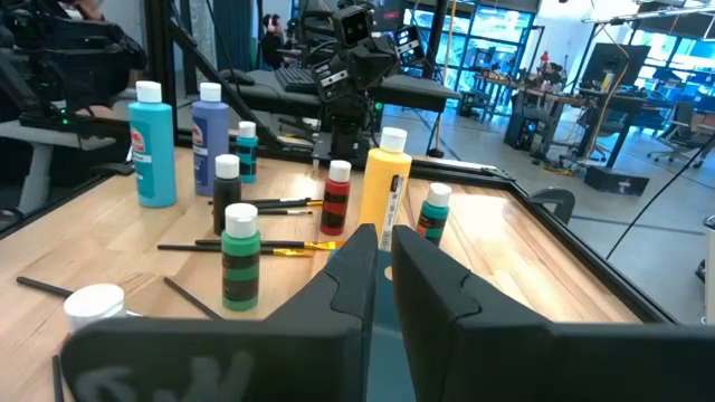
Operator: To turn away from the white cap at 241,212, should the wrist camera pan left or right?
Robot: Right
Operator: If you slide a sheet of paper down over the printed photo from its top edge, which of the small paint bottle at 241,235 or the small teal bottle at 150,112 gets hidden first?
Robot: The small teal bottle
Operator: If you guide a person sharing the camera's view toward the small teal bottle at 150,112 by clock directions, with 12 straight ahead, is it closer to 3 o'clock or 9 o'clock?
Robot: 9 o'clock
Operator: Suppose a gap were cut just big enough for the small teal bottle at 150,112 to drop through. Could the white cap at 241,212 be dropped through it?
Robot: Yes
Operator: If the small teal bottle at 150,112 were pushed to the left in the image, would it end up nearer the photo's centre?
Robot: No
